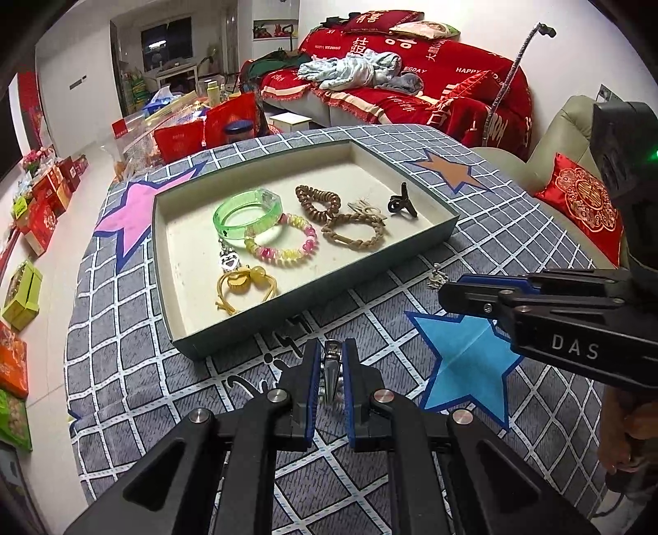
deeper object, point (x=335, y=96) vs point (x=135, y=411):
point (x=335, y=96)
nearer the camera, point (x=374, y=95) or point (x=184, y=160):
point (x=184, y=160)
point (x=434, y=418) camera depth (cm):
6.6
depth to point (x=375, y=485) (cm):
12.4
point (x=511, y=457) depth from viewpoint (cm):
4.1
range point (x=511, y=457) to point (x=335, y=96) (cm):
167.6
